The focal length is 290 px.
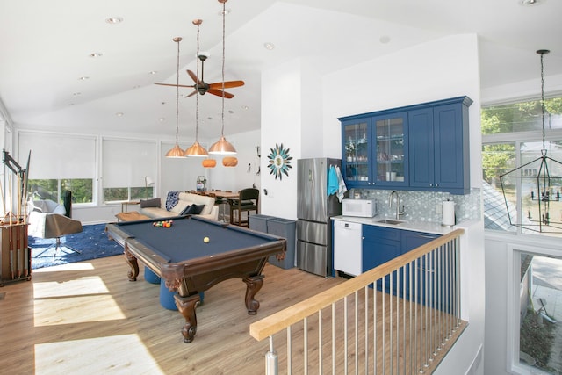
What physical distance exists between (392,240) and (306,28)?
3.01 metres

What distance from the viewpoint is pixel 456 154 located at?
3.36m

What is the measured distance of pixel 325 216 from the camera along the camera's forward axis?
4363 millimetres

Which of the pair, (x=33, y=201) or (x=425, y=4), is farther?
(x=33, y=201)

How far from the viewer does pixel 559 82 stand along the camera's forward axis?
385 cm

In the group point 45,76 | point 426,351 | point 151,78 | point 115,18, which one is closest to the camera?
point 426,351

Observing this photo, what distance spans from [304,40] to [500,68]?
8.81 ft

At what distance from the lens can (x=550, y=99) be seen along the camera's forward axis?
4020mm

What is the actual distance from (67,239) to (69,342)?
16.2ft

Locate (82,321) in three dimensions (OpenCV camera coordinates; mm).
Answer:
(-2039, 1377, 2975)

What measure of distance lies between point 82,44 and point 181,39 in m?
1.22

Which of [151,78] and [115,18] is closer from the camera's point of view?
[115,18]

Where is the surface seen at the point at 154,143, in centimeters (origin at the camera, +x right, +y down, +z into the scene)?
(-417, -145, 961)

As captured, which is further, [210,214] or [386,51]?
[210,214]

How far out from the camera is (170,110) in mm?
8172

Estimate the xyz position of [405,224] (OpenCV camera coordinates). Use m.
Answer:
(1.63, 0.48, 3.80)

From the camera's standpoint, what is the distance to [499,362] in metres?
4.14

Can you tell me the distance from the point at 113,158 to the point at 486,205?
30.9 ft

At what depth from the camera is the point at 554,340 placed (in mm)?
4234

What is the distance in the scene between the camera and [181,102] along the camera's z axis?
7.71 meters

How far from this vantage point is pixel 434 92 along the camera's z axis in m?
3.79

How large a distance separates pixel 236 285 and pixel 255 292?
3.05 feet

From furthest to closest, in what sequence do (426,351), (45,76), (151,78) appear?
(151,78), (45,76), (426,351)
